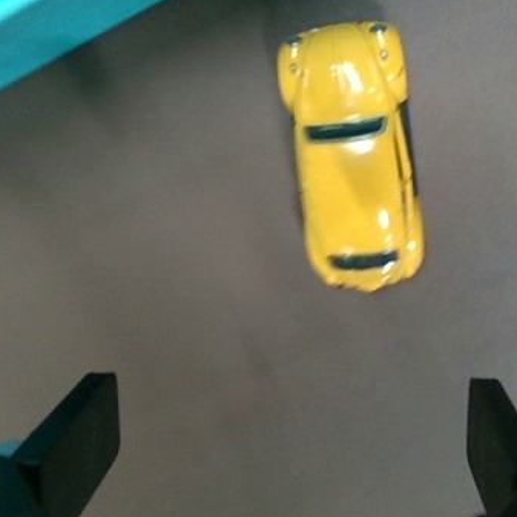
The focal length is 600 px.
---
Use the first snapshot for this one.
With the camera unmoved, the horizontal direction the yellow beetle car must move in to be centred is left.
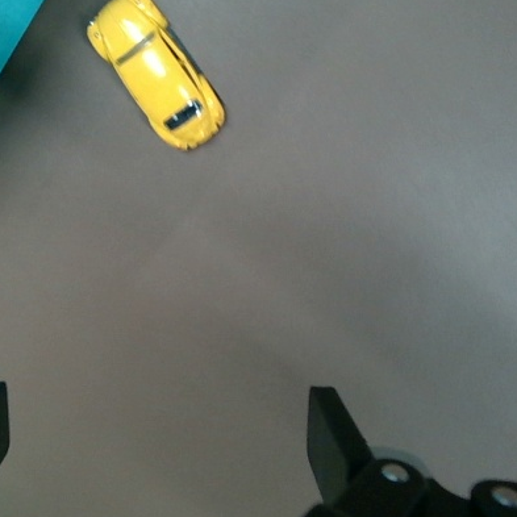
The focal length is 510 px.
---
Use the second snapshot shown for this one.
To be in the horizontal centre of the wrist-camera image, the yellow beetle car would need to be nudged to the right.
